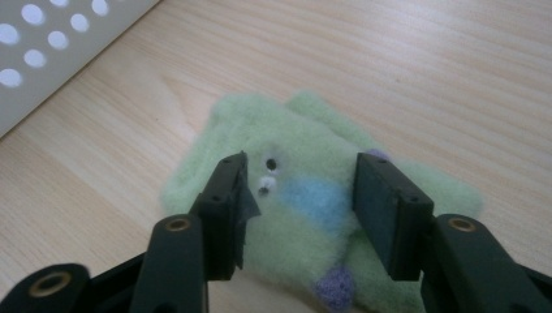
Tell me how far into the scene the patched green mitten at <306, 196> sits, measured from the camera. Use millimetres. about 87mm
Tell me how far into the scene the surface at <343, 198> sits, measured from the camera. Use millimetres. about 88mm
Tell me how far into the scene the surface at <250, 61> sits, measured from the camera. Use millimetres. about 163mm
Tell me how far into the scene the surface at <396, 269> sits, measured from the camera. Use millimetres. about 71mm
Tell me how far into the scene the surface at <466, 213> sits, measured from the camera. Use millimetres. about 93mm
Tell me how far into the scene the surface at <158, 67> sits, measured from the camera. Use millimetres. about 168mm
